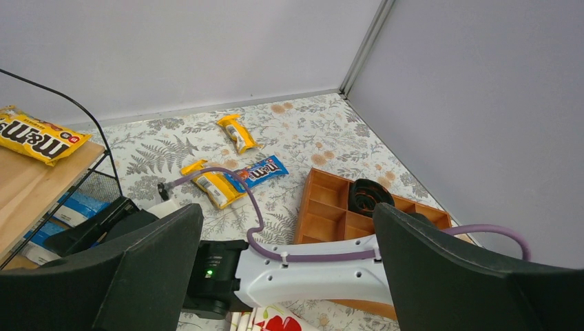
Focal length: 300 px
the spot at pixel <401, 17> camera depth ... 814 mm
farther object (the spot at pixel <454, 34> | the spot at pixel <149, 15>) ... The spot at pixel <454, 34>
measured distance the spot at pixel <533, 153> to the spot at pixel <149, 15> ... 840 mm
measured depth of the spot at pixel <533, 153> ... 642 mm
